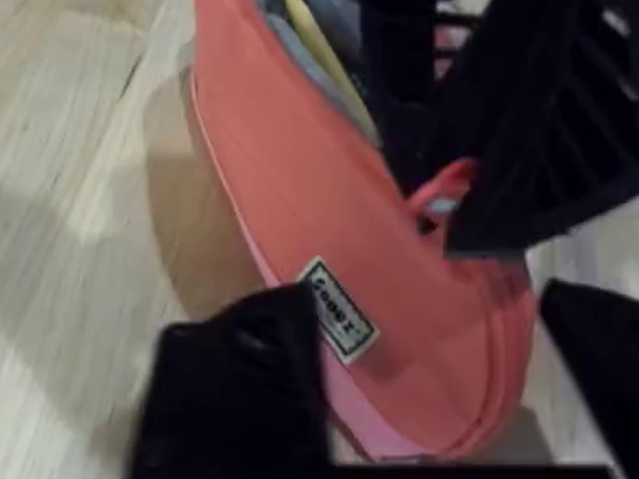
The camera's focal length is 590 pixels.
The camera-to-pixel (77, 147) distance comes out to 0.27m.
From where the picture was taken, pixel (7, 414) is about 0.21m away.
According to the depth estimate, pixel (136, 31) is 0.31m from the camera.
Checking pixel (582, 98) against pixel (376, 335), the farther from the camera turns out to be pixel (376, 335).
